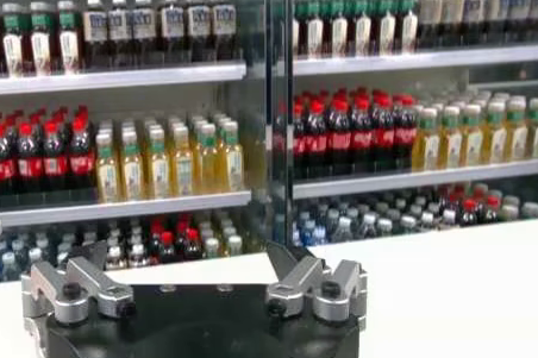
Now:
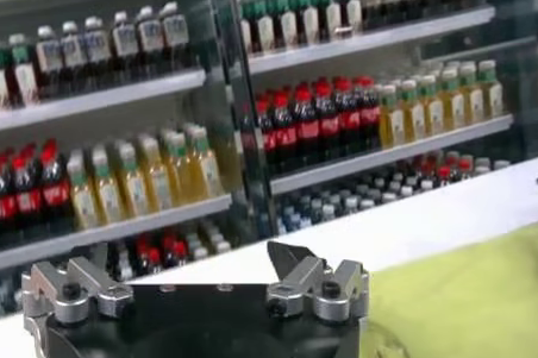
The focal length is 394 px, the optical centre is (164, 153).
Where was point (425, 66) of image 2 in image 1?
[471, 92]
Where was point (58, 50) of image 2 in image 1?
[105, 22]
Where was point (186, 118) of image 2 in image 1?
[218, 107]
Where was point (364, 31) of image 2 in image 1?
[416, 49]
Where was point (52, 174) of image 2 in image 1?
[81, 143]
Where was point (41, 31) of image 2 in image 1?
[90, 0]
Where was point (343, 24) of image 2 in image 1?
[395, 38]
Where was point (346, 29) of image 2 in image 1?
[398, 44]
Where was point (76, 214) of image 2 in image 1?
[98, 186]
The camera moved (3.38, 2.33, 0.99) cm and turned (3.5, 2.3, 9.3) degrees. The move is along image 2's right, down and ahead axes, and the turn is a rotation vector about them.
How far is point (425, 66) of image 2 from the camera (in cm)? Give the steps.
Match in image 1: (471, 92)
Lens distortion: small
With the camera's turn undone = (471, 92) rotated by (-3.5, -2.3, -9.3) degrees = (432, 72)
Parallax in x = 432 - 425 = 7 px, too small to triangulate
Estimated depth ≈ 143.9 cm
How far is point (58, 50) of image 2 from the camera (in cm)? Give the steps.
Match in image 1: (105, 22)
Lens distortion: small
With the camera's turn undone = (105, 22) rotated by (-3.5, -2.3, -9.3) degrees = (72, 60)
Parallax in x = 72 - 58 = 14 px
Pixels from centre = 72 - 164 = -92 px
Depth = (focal length · move right - pixels from centre · move ahead) / parallax = (394 · 3.38 - (-92) · 0.99) / 14 = (1331.72 - (-91.08)) / 14 = 1422.8 / 14 = 101.6 cm
